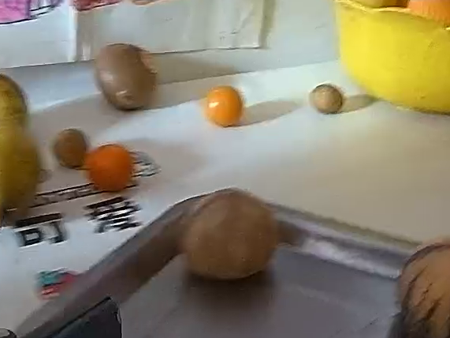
Q1. To move the yellow bowl located at (419, 64) away from the middle of the image, do I slide it left or right?
A1. Right.

Q2. Facing the lens head-on, would the yellow bowl located at (419, 64) be off to your left or right?
A2. Left.

Q3. Filling the blank in 'the small tan ball-like fruit located at (231, 234) is to the ___ of the brown round fruit located at (68, 145)', which word makes it false, right or left?
A3. Left.

Q4. With x counting up from the image's left edge, would assigning the small tan ball-like fruit located at (231, 234)'s x to the brown round fruit located at (68, 145) by mistake give an x that is too small or too large?
A4. Too large.

